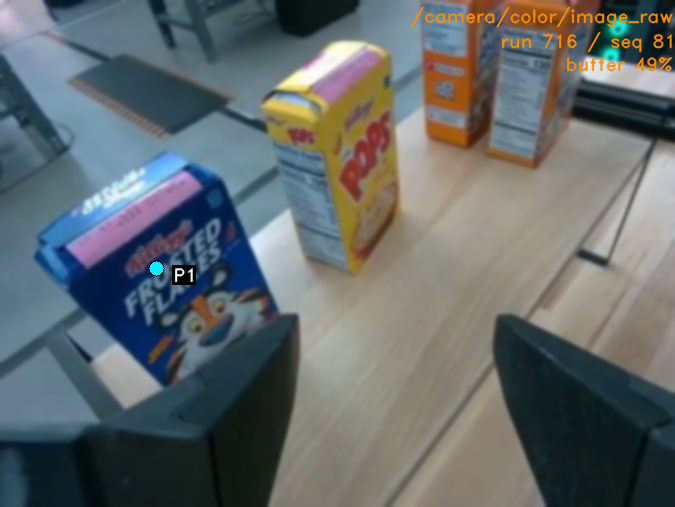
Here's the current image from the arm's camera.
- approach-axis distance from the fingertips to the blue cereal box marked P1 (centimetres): 7.9
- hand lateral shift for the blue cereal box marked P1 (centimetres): 9.5 left
